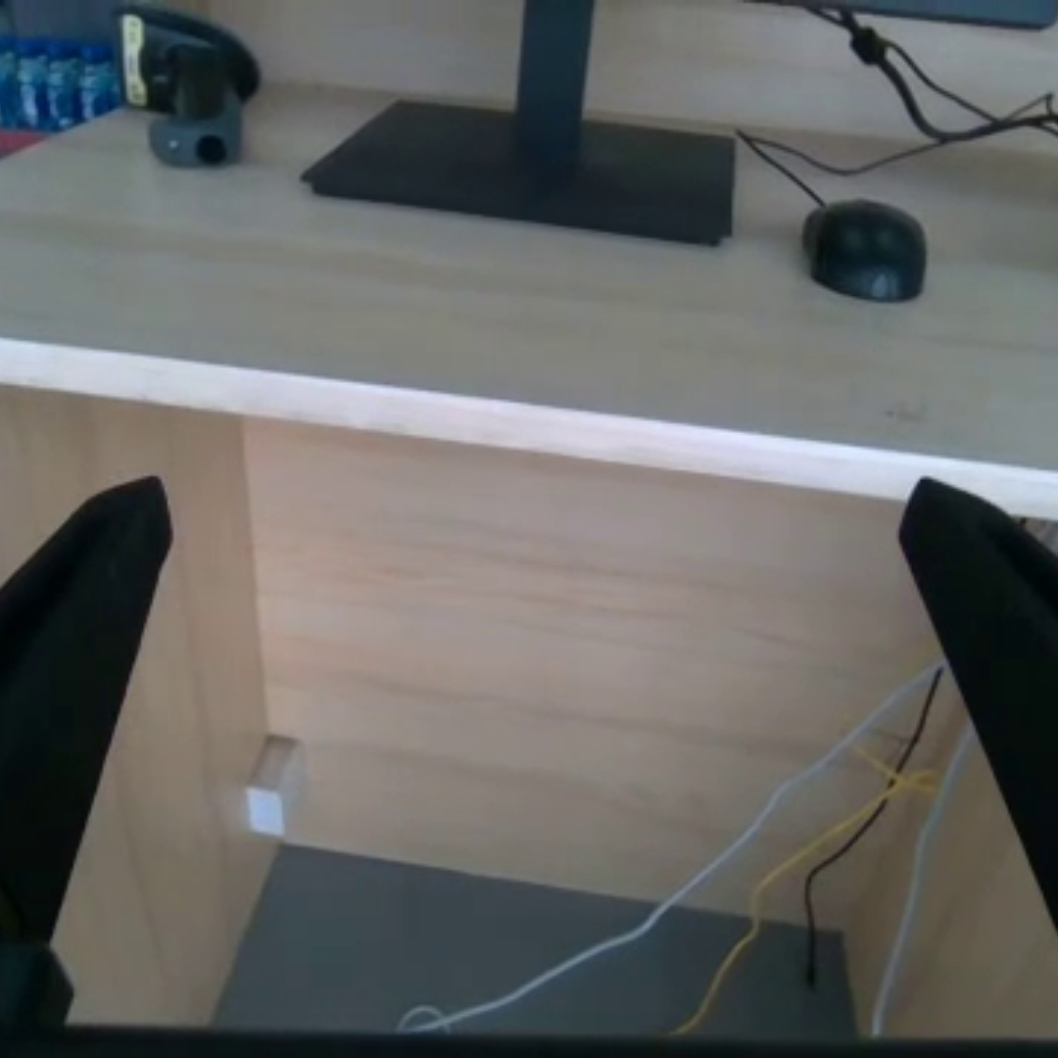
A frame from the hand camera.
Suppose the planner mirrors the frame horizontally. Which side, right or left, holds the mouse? left
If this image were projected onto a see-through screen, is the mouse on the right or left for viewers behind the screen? left
